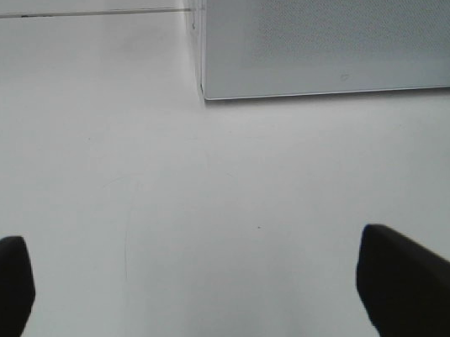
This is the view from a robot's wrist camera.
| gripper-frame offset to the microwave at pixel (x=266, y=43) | right 3.4 inches, then up 1.6 inches, then forward 15.5 inches |
